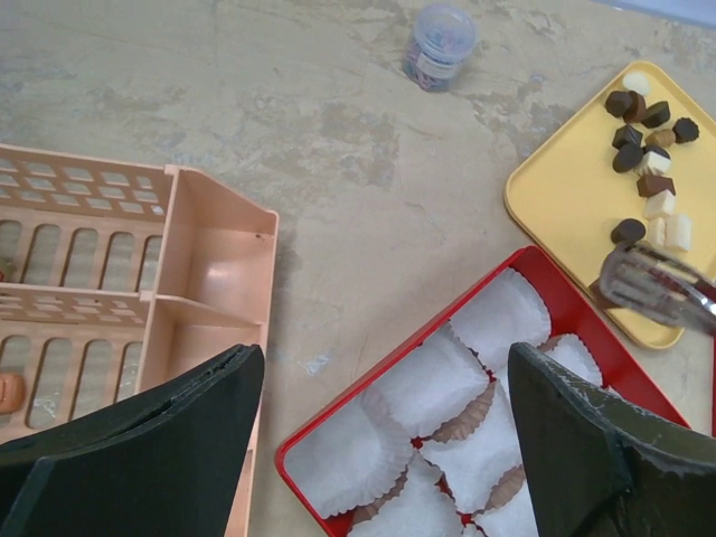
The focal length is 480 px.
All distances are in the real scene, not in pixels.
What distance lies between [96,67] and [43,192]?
0.450 feet

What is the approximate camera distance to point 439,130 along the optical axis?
459 millimetres

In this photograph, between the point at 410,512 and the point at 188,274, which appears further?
the point at 188,274

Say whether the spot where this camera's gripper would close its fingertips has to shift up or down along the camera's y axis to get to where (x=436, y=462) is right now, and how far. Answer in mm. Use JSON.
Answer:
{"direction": "down", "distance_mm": 113}

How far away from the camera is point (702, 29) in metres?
0.599

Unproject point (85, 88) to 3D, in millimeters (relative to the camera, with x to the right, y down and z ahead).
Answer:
(-216, -143, 407)

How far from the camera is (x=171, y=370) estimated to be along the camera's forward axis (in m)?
0.324

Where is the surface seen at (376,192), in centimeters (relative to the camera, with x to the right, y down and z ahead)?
(1.7, -6.6, 42.4)

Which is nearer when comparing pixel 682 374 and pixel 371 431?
pixel 371 431

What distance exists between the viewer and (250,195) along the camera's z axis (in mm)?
402

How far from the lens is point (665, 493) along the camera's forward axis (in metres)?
0.056

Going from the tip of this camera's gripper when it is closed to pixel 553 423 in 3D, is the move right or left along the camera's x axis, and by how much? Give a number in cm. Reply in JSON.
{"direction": "right", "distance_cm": 3.4}

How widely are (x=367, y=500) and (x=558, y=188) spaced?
33.5 cm

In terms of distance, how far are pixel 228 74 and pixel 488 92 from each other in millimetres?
253

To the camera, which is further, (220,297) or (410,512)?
(220,297)

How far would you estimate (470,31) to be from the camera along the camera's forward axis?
0.434 metres

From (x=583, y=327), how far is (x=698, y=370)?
0.159m

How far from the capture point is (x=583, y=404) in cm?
8.9

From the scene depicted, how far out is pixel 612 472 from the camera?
71mm

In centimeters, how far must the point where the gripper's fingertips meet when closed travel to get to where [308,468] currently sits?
22.2

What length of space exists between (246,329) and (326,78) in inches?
9.93

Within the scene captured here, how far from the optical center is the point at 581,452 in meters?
0.084

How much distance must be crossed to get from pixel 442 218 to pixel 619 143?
0.229 meters

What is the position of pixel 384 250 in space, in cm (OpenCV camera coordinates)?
(2.3, -1.6, 40.6)

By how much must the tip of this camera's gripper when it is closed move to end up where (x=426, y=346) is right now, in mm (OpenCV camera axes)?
(47, 35, 228)

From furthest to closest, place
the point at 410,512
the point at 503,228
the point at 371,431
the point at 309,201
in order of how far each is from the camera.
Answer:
the point at 503,228, the point at 309,201, the point at 371,431, the point at 410,512

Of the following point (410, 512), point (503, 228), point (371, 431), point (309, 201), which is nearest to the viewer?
point (410, 512)
